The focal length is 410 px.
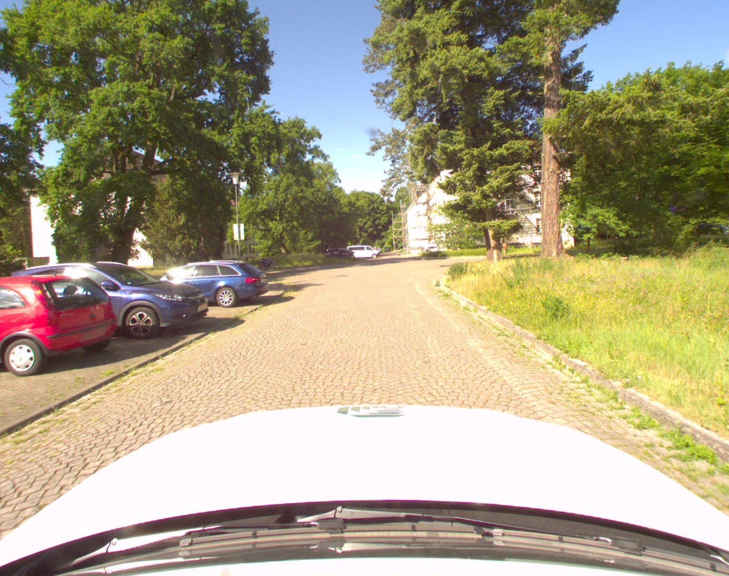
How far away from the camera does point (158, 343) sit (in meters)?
8.42

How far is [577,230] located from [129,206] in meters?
25.2

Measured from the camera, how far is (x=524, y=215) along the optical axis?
53.6m

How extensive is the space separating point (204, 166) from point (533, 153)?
21.6 meters

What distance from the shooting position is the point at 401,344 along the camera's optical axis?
6.79m

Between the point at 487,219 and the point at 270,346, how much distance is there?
16.0m

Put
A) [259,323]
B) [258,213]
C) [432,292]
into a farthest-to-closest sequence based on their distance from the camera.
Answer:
[258,213]
[432,292]
[259,323]

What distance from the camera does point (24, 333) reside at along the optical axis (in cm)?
610

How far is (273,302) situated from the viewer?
14.4 meters

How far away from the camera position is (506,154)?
18.5 metres

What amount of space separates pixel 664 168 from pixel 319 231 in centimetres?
5653

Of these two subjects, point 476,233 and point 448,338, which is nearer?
point 448,338

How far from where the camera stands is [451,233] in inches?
1942

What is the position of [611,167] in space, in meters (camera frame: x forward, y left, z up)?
(20.02, -12.26, 5.90)

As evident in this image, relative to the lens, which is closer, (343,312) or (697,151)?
(343,312)

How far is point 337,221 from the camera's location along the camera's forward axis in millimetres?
76362

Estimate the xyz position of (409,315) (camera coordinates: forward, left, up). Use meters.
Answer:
(9.60, -1.03, -0.59)

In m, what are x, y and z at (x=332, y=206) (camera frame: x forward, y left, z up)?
(76.52, 6.01, 15.16)

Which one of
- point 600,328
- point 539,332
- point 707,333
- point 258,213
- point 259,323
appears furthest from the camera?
point 258,213

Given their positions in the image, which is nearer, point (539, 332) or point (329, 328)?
point (539, 332)

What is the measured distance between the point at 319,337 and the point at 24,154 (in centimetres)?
1990

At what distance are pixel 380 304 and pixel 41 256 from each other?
63620 mm

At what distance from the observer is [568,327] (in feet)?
20.8
